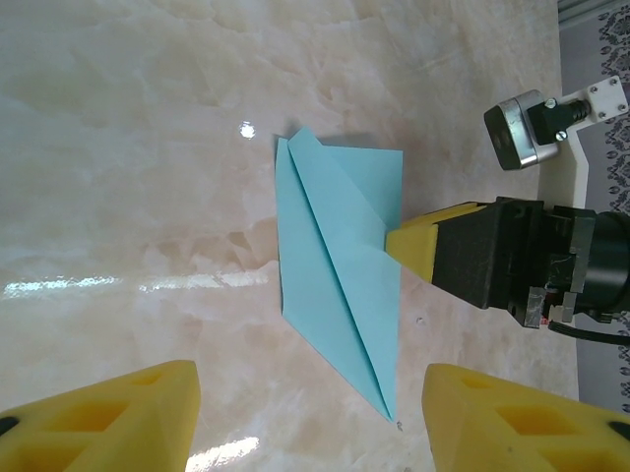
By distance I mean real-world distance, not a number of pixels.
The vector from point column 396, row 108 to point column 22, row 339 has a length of 27.4 cm.
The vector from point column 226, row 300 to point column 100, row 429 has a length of 12.4 cm.
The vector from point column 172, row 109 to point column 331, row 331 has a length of 15.5 cm.
